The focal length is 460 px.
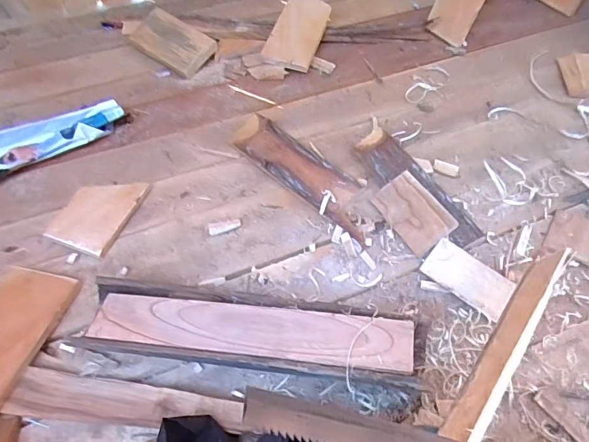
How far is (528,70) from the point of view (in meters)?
0.900

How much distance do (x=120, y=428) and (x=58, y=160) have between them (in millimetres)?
452

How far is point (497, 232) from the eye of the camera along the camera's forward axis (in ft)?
2.222

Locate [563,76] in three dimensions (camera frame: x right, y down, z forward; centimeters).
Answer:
(53.3, -28.6, 87.5)

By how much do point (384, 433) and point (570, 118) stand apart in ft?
2.480

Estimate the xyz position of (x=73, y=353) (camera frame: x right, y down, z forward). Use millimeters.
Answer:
(-281, 168, 594)

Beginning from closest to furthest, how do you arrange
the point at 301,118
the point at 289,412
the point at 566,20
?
1. the point at 289,412
2. the point at 301,118
3. the point at 566,20

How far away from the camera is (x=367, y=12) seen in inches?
41.70

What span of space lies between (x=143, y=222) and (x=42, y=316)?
188 millimetres

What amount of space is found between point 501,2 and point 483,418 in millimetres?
1042

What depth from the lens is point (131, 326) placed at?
56.8 cm

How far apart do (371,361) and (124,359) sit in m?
0.314

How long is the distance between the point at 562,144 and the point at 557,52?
10.46 inches

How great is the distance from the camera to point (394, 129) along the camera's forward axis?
828 mm

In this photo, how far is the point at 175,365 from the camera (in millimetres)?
593

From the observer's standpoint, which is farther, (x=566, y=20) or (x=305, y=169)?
(x=566, y=20)

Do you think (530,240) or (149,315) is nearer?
(149,315)

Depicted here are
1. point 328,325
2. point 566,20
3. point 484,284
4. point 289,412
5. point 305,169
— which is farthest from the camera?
point 566,20

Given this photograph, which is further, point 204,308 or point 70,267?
point 70,267

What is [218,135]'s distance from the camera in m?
0.804

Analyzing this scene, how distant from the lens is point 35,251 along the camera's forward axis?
2.250 feet

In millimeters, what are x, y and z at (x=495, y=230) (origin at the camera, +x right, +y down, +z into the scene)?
(306, 14, 678)

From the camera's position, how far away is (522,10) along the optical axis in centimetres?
104.1
